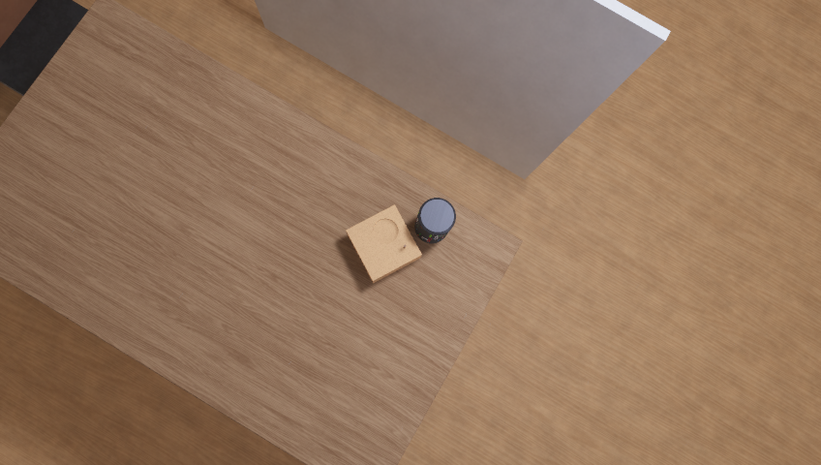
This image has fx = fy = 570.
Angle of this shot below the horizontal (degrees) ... 81
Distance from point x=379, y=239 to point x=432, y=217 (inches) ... 4.7
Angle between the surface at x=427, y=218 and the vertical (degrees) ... 89
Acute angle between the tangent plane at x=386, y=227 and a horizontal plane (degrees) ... 0
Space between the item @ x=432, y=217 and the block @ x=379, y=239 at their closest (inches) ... 0.6
